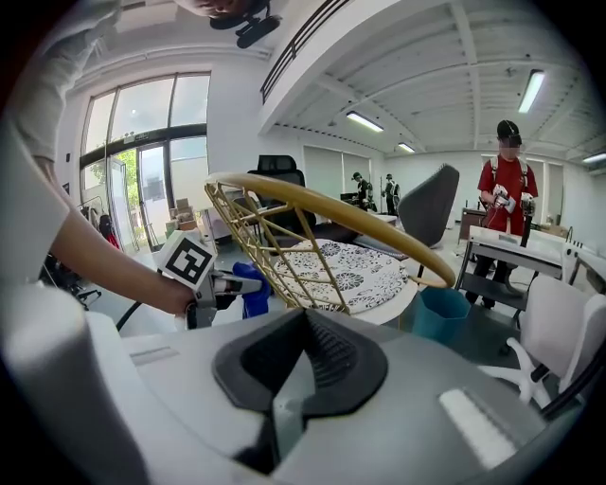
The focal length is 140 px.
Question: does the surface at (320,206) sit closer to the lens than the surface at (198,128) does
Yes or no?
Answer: yes

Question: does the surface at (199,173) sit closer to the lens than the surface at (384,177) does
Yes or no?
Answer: yes

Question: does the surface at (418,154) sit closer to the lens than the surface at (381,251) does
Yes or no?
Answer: no

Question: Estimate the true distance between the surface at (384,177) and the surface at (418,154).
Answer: 1.57 metres

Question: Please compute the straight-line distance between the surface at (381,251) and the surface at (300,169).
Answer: 3.55 metres

